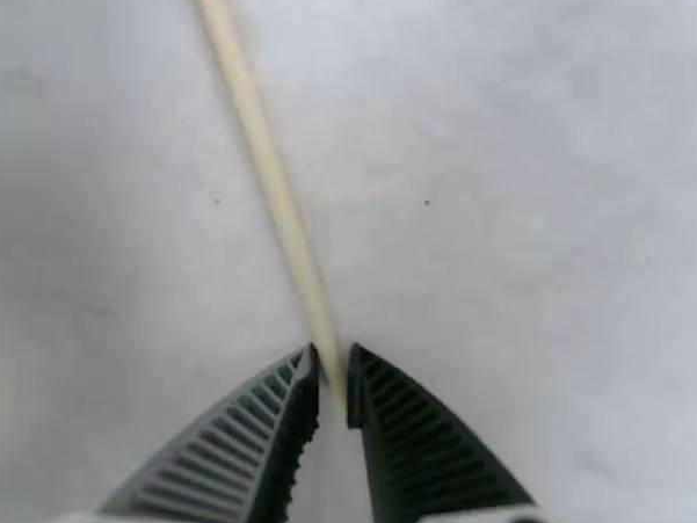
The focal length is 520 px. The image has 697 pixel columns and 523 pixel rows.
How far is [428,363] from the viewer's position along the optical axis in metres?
0.127

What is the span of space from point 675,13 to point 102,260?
0.437ft

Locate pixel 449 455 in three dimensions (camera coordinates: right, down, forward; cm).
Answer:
(1.8, 3.4, 9.3)

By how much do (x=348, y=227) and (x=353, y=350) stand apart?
3.0cm

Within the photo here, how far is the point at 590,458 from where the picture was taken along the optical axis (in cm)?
13.1

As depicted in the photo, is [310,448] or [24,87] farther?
[310,448]

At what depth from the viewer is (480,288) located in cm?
12.1

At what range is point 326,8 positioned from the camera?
0.107 m

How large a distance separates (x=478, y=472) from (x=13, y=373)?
0.116 meters

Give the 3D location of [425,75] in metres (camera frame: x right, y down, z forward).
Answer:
(0.016, -0.038, 0.109)

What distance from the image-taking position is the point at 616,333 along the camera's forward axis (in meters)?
0.122

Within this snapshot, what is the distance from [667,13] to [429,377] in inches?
3.61

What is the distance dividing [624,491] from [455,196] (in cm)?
8.9

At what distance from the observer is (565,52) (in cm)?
10.7

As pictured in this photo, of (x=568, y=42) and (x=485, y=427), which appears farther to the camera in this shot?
(x=485, y=427)

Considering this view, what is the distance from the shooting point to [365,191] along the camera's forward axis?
0.116 m

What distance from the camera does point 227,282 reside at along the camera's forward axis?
12.3 cm

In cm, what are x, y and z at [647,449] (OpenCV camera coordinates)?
(7.4, 4.7, 13.0)

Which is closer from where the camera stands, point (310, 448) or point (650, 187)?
point (650, 187)

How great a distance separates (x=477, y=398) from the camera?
0.421ft

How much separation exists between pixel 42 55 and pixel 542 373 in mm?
133
